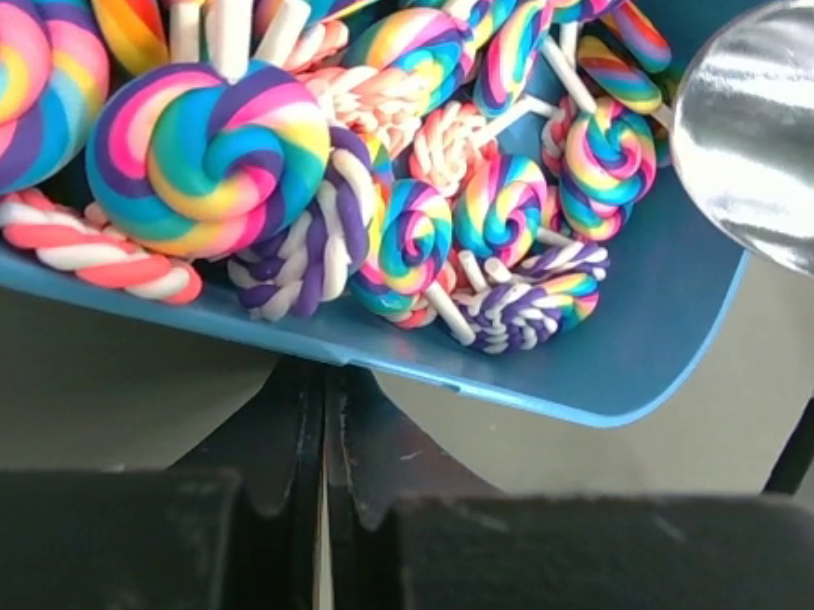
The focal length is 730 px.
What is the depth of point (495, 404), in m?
0.195
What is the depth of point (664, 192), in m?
0.176
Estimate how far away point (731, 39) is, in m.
0.137
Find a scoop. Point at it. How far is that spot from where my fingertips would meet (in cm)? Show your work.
Where the fingertips would meet: pixel (324, 349), depth ≈ 14.9 cm
Scoop: pixel (787, 142), depth ≈ 13.0 cm
Forward = object depth - fingertip depth = 13.0 - 14.9 = -1.9 cm
Right of the fingertips ≈ 8.4 cm
Down from the fingertips ≈ -4.0 cm
Distance = √(forward² + right² + down²) = √((-1.9)² + 8.4² + (-4.0)²) = 9.5 cm
